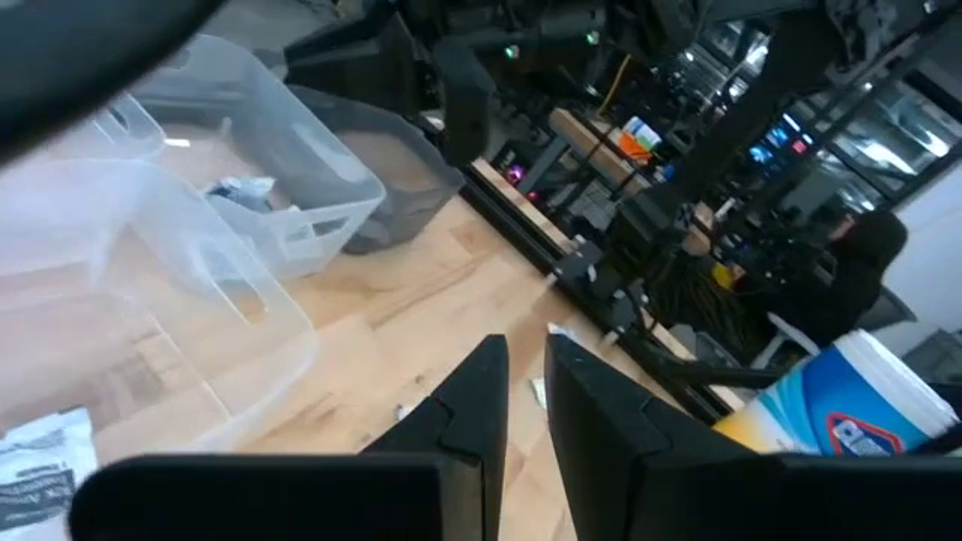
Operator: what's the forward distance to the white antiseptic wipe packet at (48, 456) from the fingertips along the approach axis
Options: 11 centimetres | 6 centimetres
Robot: 6 centimetres
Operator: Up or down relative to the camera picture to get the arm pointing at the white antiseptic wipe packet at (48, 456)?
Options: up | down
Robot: down
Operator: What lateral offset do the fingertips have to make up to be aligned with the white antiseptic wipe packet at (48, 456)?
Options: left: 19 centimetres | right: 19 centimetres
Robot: left: 19 centimetres
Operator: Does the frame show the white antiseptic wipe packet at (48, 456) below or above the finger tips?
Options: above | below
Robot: below
